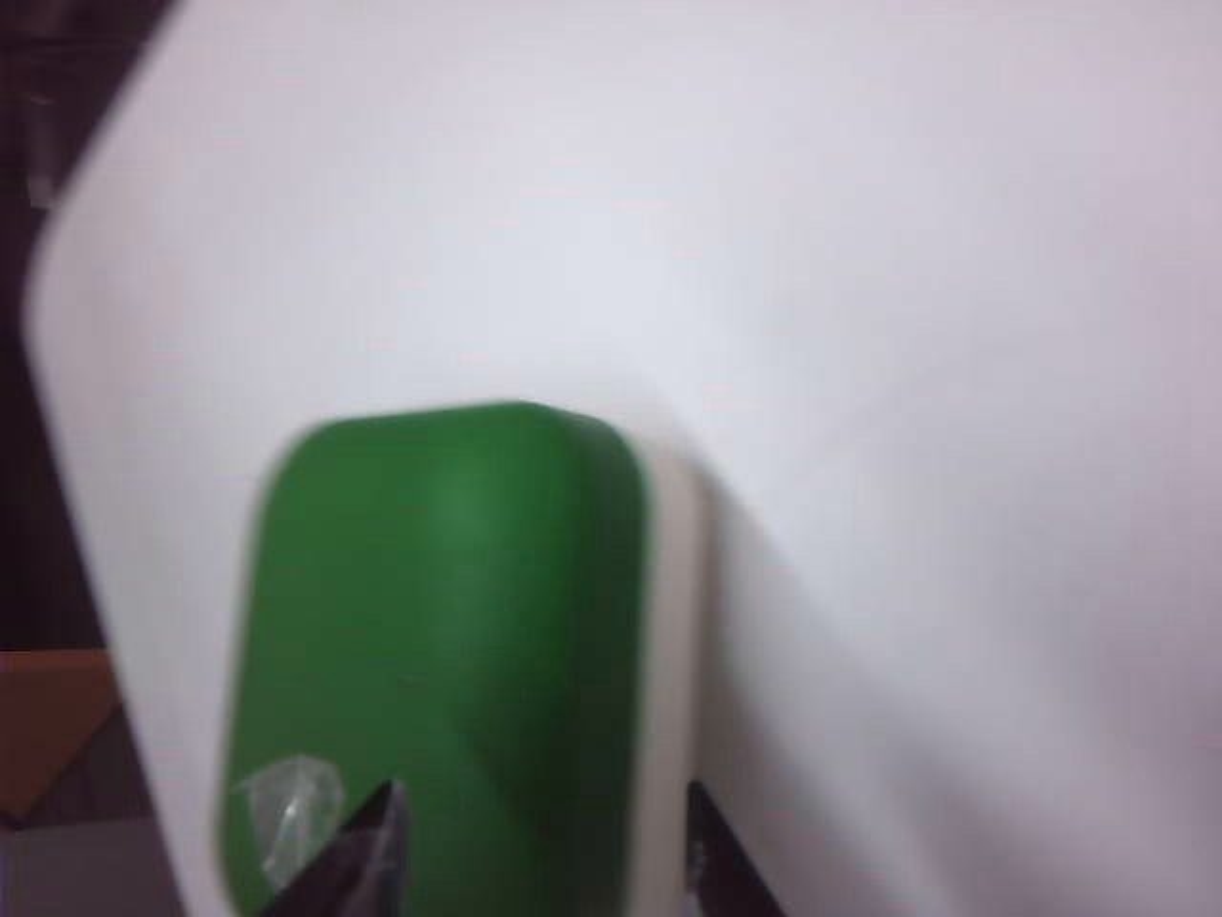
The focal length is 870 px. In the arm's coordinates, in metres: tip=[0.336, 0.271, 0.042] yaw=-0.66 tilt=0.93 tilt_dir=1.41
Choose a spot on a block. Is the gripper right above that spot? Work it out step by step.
Block: at (442, 614)
Spot straight below the gripper: (821, 745)
Gap right in the picture ~ -0.044 m
Gap up in the picture ~ 0.022 m
Picture right, in the arm's axes = (cos(yaw), sin(yaw)) = (cos(-0.66), sin(-0.66)) = (0.790, -0.613)
Picture up, in the arm's axes = (-sin(yaw), cos(yaw)) = (0.613, 0.790)
Move = gap right * picture right + gap up * picture up = -0.044 * (0.790, -0.613) + 0.022 * (0.613, 0.790) = (-0.021, 0.044) m
Target = tip + move = (0.336, 0.271) + (-0.021, 0.044) = (0.315, 0.315) m
Distance to move = sqrt((-0.021)**2 + 0.044**2) = 0.049 m
Lined up (within 0.02 m)? 0.049 >= 0.02, so no
